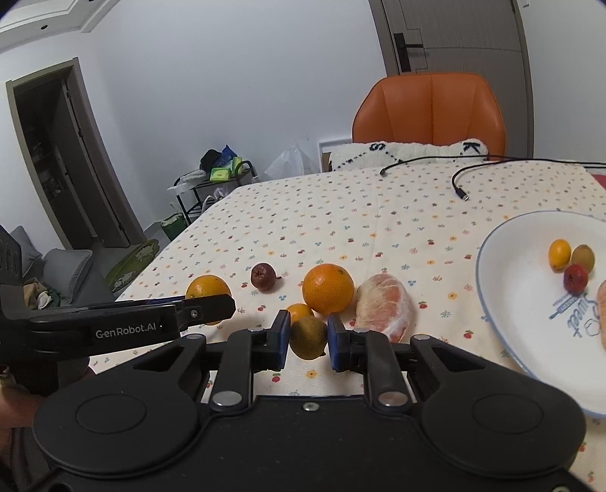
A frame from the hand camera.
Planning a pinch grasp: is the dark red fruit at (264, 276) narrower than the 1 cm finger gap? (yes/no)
no
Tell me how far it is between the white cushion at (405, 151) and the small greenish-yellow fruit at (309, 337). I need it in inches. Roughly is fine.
around 29 in
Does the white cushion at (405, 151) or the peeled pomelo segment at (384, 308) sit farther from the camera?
the white cushion
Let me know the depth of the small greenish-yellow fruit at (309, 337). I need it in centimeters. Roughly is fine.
around 12 cm
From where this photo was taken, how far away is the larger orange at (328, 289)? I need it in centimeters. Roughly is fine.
around 21 cm
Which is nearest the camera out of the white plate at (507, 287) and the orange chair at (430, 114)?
the white plate
